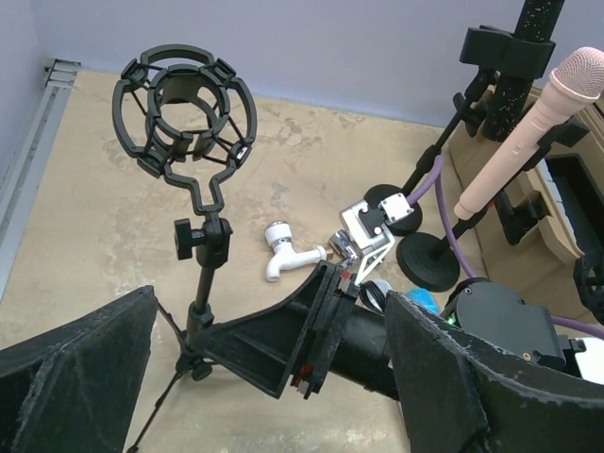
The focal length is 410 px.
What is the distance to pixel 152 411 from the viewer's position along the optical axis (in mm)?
424

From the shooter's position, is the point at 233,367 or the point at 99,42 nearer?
the point at 233,367

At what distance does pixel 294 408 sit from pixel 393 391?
0.21 meters

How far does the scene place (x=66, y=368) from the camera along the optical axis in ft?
0.28

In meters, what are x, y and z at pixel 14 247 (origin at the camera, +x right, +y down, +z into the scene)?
(-0.357, 0.026, 0.491)

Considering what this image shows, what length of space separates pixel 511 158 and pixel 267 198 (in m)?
0.35

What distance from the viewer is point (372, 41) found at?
0.79 metres

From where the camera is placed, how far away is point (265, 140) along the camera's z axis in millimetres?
747

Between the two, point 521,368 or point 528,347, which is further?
point 528,347

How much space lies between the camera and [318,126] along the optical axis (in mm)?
819

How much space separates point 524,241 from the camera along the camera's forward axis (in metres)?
0.60

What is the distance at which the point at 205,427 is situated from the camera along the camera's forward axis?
429 millimetres

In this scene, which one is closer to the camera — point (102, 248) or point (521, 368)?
point (521, 368)

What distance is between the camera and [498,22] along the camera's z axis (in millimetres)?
794

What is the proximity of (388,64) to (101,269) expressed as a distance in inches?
26.33

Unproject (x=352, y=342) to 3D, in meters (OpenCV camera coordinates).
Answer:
(0.036, 0.083, 0.291)

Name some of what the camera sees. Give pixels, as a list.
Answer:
- empty shock mount (183, 108)

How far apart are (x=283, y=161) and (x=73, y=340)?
2.132ft
